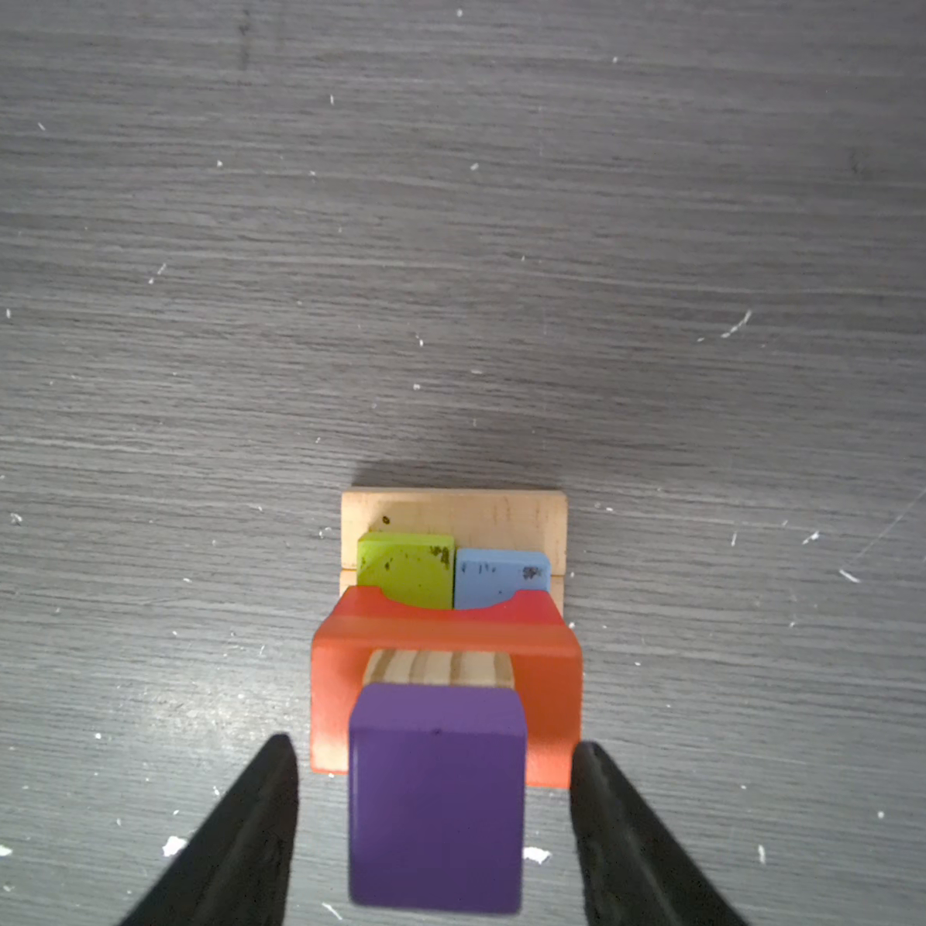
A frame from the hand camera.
Q1. Printing this photo line by line beginning at the top, would the lime green block located at 407,563 start printing later than the purple block located at 438,744?
1) no
2) yes
A1. 1)

Q2. If the light blue block located at 494,573 gets picked up only if it is not farther from the camera than the purple block located at 438,744, does the light blue block located at 494,573 get picked up?
1) yes
2) no
A2. 2)

Q3. Taking the top-left corner as the origin, which would have the maximum y pixel coordinate, the light blue block located at 494,573 or the purple block located at 438,744?
1) the purple block
2) the light blue block
A3. 1)

Q4. If the purple block located at 438,744 were put where the light blue block located at 494,573 is and the light blue block located at 494,573 where the purple block located at 438,744 is, would the light blue block located at 494,573 be moving away from the camera?
1) no
2) yes
A4. 1)

